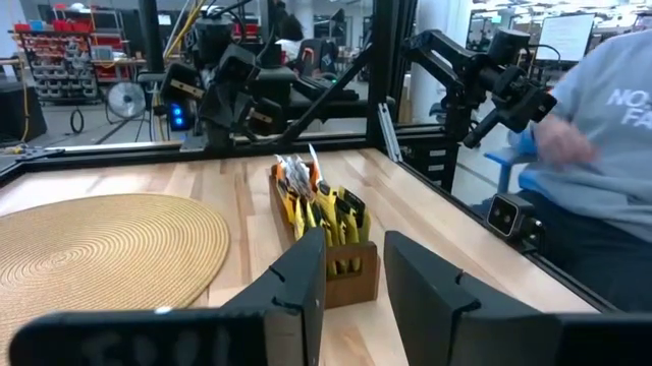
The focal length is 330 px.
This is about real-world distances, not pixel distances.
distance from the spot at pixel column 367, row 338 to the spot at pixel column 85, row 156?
51.4 centimeters.
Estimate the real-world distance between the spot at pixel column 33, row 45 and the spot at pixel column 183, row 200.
415.9 centimeters.
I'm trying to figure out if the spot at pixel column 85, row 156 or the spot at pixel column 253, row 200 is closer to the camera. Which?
The spot at pixel column 253, row 200.
